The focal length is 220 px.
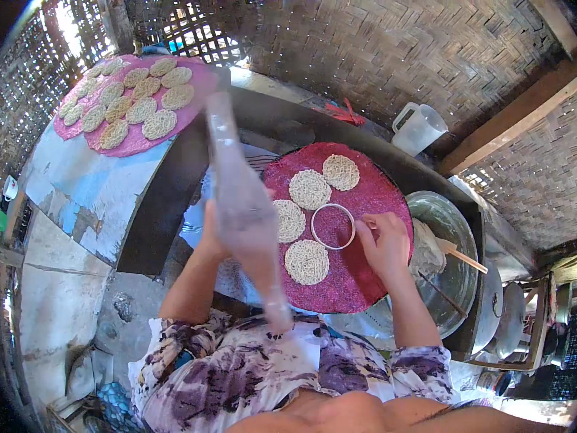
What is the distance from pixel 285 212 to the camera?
15.89 inches

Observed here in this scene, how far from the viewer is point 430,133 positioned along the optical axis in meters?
0.524

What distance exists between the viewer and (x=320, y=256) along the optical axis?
39.1 cm

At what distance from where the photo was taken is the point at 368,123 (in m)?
0.673

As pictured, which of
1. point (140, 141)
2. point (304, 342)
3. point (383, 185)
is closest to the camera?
point (304, 342)

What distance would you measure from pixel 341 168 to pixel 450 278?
55.4 cm

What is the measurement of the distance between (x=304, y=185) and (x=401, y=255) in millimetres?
222

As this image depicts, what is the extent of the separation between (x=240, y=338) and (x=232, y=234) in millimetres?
172

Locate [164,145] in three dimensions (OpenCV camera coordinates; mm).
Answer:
(-245, -137, 370)

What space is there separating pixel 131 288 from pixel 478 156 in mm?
1850

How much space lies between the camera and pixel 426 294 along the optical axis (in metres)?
0.627

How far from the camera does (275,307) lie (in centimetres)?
21.8

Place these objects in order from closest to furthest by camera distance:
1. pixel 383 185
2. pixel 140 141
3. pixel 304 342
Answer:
pixel 304 342 < pixel 140 141 < pixel 383 185

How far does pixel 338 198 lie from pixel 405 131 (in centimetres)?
40.1

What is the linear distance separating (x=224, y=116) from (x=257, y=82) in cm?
56.0

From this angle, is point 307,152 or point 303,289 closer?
point 303,289

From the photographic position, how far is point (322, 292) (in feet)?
1.229

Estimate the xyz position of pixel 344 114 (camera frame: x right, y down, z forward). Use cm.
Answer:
(17.5, -32.9, 64.0)

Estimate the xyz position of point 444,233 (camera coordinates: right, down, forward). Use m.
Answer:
(0.526, 0.057, 0.615)

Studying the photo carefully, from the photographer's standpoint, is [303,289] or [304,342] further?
[303,289]

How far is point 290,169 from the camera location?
0.434m

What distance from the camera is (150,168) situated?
0.355 metres

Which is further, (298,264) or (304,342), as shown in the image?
(298,264)
